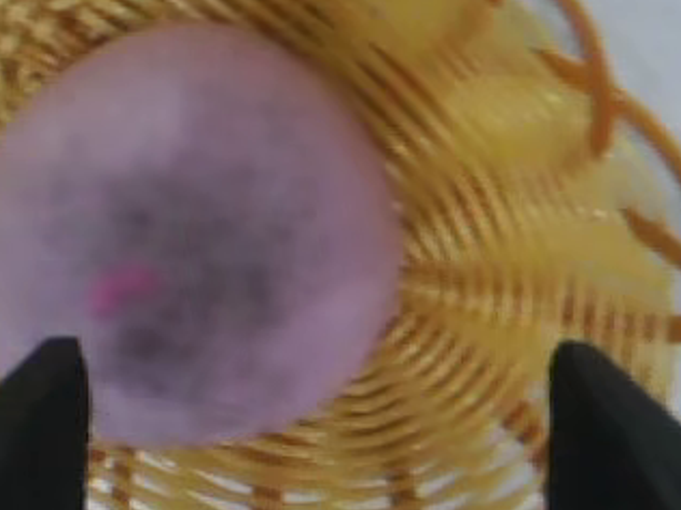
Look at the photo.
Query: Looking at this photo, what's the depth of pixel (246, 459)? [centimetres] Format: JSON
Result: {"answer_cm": 20}
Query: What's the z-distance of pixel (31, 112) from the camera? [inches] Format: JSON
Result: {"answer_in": 6}
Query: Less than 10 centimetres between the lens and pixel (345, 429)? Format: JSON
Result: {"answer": false}
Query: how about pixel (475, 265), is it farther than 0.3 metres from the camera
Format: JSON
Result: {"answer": false}
